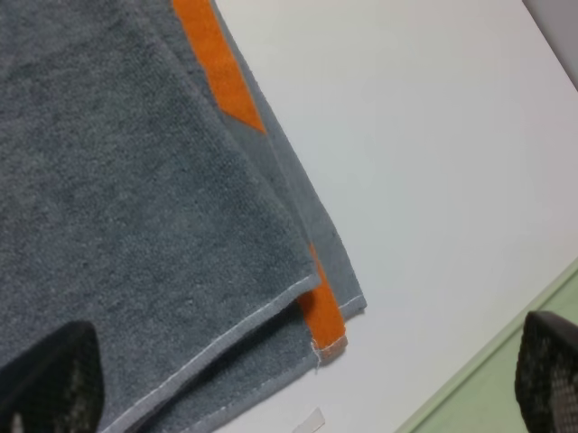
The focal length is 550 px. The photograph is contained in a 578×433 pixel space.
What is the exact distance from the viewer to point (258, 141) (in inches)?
10.29

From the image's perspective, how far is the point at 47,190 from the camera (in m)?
0.22

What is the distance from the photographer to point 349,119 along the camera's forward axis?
291 mm

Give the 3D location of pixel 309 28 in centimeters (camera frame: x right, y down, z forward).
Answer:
(1.0, -10.0, 29.2)

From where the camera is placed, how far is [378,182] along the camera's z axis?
0.952 feet

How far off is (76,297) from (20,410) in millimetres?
149

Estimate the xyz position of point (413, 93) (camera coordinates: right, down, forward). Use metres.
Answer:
(0.069, -0.069, 0.309)

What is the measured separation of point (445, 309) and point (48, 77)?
0.22 meters

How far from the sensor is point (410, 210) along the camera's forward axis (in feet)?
0.96

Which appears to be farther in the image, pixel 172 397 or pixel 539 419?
pixel 172 397

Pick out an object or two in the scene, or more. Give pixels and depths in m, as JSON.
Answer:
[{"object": "small pale tag", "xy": [309, 419], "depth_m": 0.252}]

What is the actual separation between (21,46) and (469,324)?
250 mm

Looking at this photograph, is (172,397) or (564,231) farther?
(564,231)

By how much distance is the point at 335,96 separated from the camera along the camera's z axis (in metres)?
0.29

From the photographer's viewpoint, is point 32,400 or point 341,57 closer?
point 32,400

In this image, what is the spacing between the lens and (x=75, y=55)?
0.783ft

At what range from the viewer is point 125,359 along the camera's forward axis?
0.22m

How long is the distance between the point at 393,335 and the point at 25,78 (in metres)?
0.20
